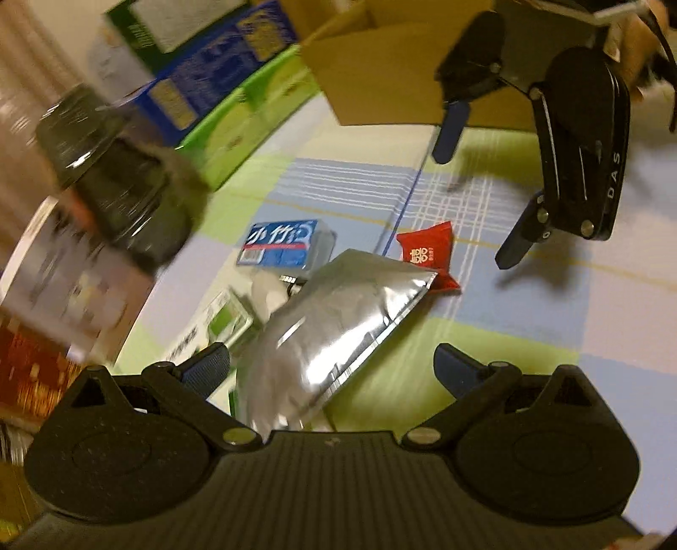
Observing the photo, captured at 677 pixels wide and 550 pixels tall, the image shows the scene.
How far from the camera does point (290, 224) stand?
0.900ft

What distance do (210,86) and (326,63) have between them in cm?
16.2

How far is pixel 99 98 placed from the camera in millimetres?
240

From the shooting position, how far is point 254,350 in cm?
20.0

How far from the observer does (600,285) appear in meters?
0.165

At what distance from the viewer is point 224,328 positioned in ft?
0.798

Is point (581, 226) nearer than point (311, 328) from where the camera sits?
Yes

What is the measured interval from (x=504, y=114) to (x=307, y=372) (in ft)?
0.982

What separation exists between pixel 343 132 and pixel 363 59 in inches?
4.34

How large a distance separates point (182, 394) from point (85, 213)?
1.078 feet

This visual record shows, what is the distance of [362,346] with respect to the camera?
17.8 centimetres

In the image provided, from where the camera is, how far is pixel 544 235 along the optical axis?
13.3 centimetres

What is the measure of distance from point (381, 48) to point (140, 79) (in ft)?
0.963

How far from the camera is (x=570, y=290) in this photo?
6.92 inches

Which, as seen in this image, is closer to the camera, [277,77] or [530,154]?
[530,154]

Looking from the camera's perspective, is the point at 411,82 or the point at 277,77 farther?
the point at 277,77

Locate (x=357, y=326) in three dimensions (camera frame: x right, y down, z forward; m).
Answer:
(0.015, 0.033, 0.181)

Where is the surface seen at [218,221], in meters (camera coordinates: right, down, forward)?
(-0.142, -0.060, 0.376)

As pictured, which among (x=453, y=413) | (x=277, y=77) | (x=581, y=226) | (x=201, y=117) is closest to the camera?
(x=453, y=413)

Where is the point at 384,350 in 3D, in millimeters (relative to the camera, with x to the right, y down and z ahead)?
(37, 57, 216)

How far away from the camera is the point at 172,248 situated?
36.7cm

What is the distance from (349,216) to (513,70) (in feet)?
0.644

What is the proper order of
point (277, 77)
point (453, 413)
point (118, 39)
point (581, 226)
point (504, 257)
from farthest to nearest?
point (277, 77) → point (118, 39) → point (504, 257) → point (581, 226) → point (453, 413)
